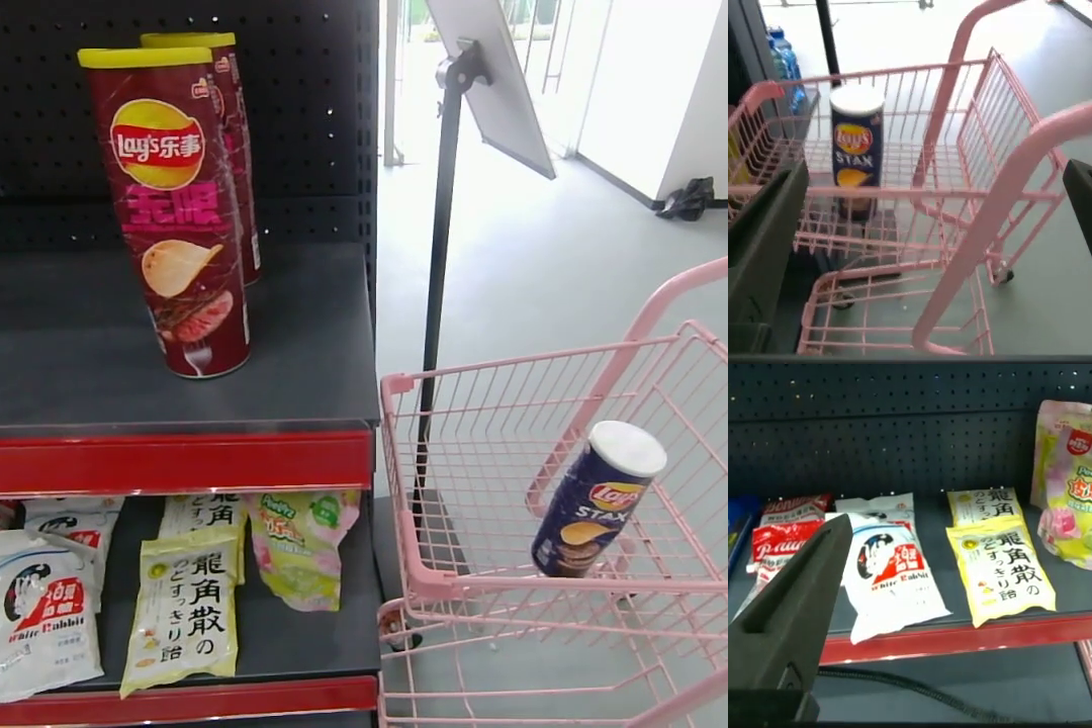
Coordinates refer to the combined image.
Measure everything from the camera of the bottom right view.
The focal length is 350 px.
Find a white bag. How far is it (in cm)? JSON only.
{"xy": [883, 576], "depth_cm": 47.7}
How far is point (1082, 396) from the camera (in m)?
0.54
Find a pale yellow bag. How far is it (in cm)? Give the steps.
Location: (1000, 559)
Endpoints: (962, 580), (1036, 559)
Size in pixels = sqrt((1036 - 962)^2 + (580 - 559)^2) = 77 px
Actual size: about 11.7 cm
Distance from the camera = focal length * actual size / size in pixels = 350 * 11.7 / 77 = 53.2 cm
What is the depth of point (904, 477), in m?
0.62
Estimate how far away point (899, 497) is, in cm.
62.5
